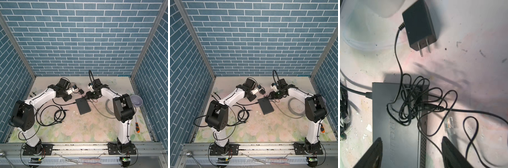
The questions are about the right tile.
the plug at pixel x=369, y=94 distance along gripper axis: 10.7 cm.
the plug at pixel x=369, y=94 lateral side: Left.
